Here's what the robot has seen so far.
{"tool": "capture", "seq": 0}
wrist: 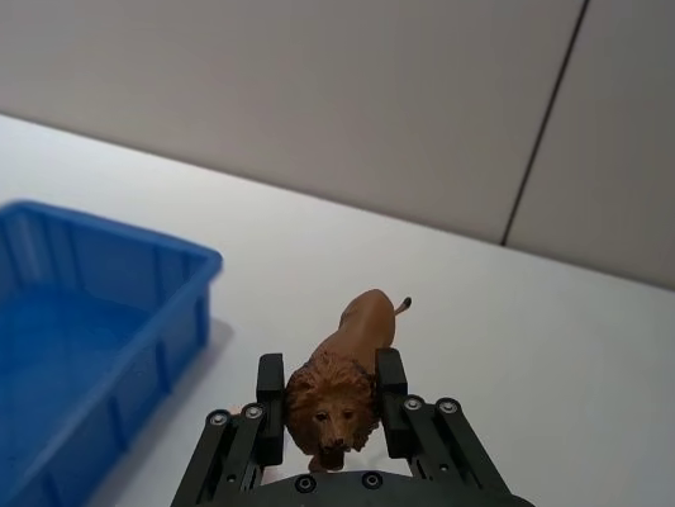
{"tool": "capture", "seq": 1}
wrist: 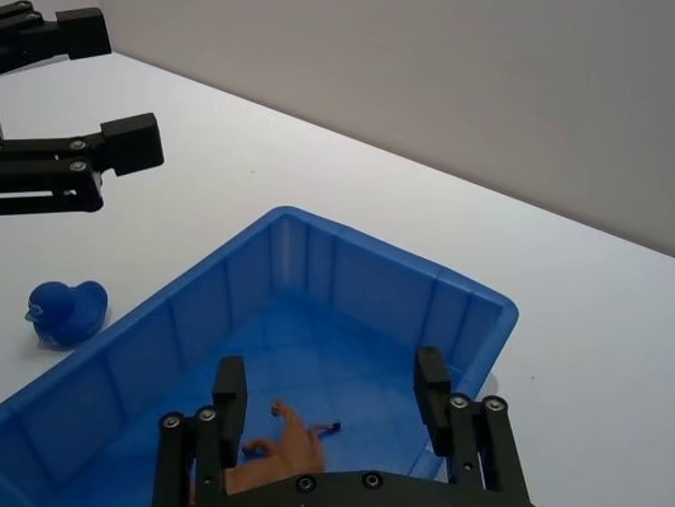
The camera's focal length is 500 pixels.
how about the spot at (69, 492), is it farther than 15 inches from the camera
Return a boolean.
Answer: False
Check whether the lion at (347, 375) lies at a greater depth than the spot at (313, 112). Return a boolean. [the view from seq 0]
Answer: False
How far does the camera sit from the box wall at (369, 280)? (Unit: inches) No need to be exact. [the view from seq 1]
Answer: 14
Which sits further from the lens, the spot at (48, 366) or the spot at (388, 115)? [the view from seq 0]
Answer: spot at (388, 115)
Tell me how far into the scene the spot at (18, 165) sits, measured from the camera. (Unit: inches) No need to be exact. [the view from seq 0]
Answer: 22
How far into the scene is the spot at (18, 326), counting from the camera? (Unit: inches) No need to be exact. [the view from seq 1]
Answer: 14
